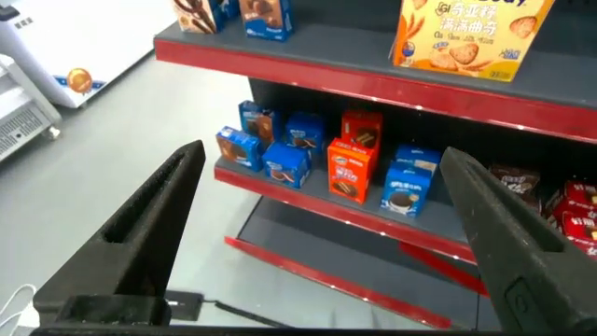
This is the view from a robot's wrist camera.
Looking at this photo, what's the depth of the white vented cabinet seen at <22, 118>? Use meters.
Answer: Close to 1.78 m.
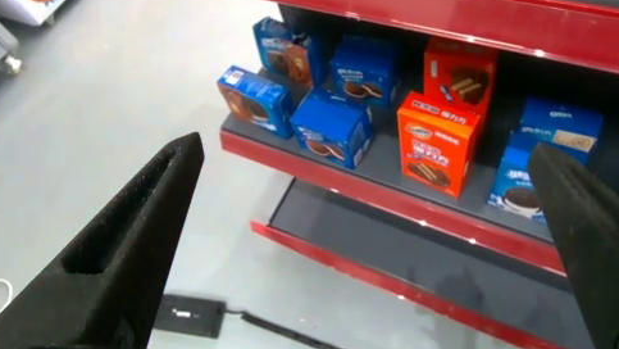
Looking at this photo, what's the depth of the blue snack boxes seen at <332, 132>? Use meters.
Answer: Close to 0.67 m.
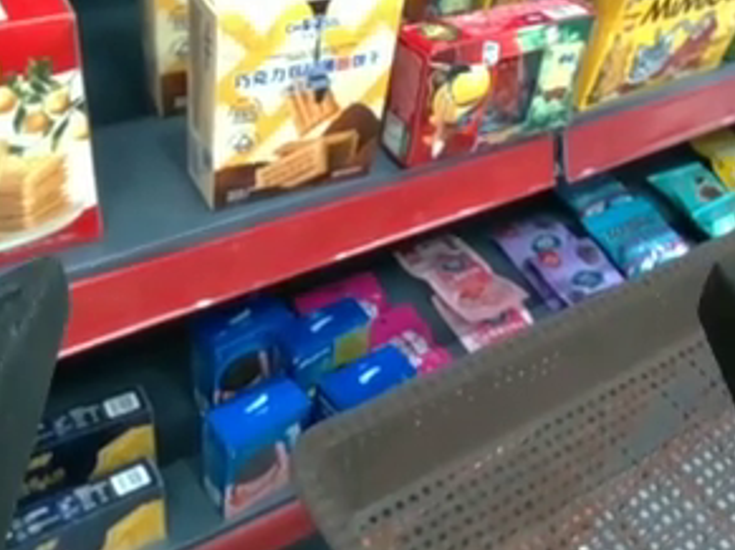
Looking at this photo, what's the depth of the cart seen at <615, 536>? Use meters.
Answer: Close to 0.57 m.
